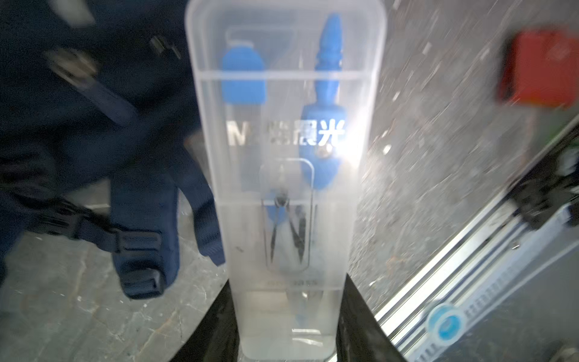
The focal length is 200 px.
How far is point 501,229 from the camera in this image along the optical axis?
0.906 feet

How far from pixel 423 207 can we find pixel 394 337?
0.171m

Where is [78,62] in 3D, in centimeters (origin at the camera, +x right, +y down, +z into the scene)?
(-16.3, -8.1, 15.6)

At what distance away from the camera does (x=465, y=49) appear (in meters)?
0.223

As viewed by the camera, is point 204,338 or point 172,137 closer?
point 204,338

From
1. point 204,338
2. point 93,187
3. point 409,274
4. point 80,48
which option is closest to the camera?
point 204,338

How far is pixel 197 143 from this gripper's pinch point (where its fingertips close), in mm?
150

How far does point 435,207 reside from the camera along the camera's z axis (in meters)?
0.251

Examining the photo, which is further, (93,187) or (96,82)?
(93,187)

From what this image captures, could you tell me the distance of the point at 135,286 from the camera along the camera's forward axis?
0.619 ft

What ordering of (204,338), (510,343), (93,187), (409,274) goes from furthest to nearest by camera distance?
(510,343) → (409,274) → (93,187) → (204,338)

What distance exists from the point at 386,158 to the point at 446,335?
0.264m

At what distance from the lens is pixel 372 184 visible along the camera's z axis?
0.754 feet

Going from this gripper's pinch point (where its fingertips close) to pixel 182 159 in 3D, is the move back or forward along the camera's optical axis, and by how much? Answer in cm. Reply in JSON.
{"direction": "forward", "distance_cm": 9.2}

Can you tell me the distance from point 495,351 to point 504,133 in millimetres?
315

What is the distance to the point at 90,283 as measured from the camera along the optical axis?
19.4 cm

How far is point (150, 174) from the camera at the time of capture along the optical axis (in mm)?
183

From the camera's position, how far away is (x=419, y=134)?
23.0 cm

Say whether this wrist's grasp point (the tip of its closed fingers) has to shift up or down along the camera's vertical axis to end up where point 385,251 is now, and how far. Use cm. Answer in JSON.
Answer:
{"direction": "down", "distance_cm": 3.8}

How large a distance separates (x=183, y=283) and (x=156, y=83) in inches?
7.18

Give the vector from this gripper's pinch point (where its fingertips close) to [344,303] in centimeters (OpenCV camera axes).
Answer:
(2.3, -0.1, -1.1)

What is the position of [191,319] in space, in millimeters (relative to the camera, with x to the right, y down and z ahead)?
(-106, 146, 218)

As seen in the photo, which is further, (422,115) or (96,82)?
(422,115)

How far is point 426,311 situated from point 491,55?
1.010 feet

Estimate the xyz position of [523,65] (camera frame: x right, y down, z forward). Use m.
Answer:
(0.267, -0.116, 0.230)

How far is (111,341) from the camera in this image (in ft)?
0.679

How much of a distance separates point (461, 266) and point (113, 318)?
417 mm
